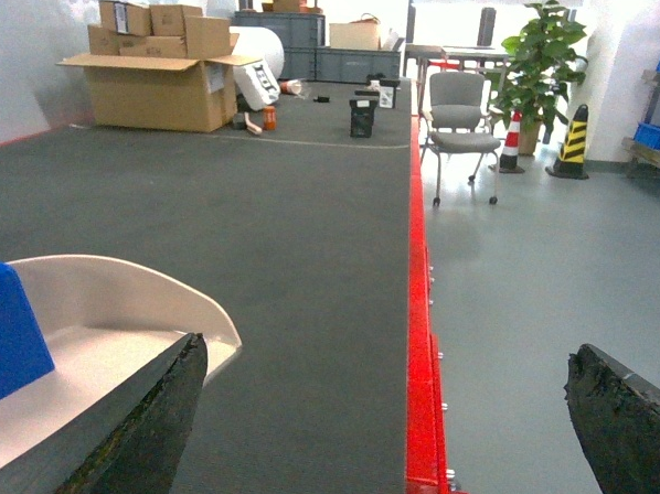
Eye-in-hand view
the point at column 187, row 429 distance from lens: 92 millimetres
Distance (the point at column 68, row 68, the point at column 187, row 429): 2000 millimetres
the point at column 114, row 364 → the point at column 117, row 411 length: 270 millimetres
the point at column 18, row 239 compared to the point at column 68, row 68, nearer: The point at column 18, row 239
the point at column 422, row 459 / the point at column 18, row 239 distance: 824 millimetres
farther from viewpoint the point at column 117, row 411 vs the point at column 206, row 410: The point at column 206, row 410
the point at column 422, row 459 z-depth: 418 millimetres
the point at column 114, row 364 depth estimate: 310 millimetres
